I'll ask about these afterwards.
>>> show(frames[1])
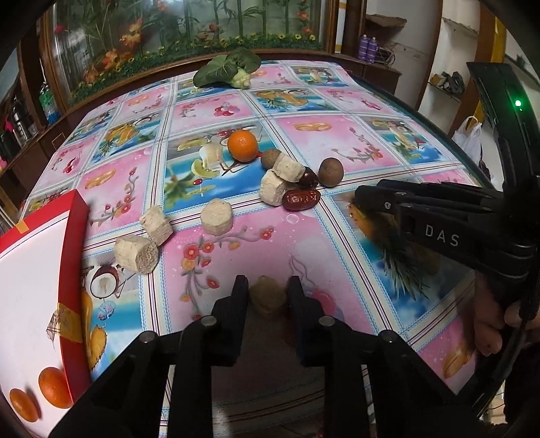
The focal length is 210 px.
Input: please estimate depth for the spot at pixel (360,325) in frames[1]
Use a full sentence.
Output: The depth at the spot at pixel (360,325) in frames[1] is 11.2 centimeters.
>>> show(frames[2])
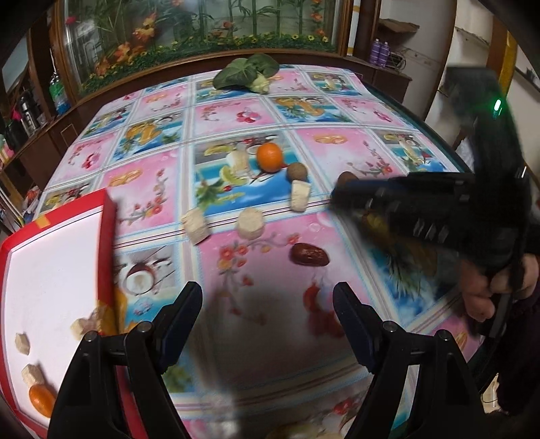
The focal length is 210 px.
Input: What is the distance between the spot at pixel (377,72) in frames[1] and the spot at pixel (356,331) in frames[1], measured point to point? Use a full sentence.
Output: The distance from the spot at pixel (377,72) in frames[1] to the spot at pixel (356,331) in frames[1] is 163.1 centimeters.
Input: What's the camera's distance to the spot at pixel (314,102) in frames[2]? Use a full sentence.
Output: The depth at the spot at pixel (314,102) in frames[2] is 35.2 centimeters.
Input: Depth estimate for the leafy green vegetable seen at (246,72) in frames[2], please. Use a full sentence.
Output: Along the camera's viewing axis, the leafy green vegetable seen at (246,72) in frames[2] is 33.5 centimeters out.
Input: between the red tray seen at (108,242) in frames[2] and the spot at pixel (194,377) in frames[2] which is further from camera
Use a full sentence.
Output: When the red tray seen at (108,242) in frames[2] and the spot at pixel (194,377) in frames[2] are compared by camera distance, the farther is the red tray seen at (108,242) in frames[2].
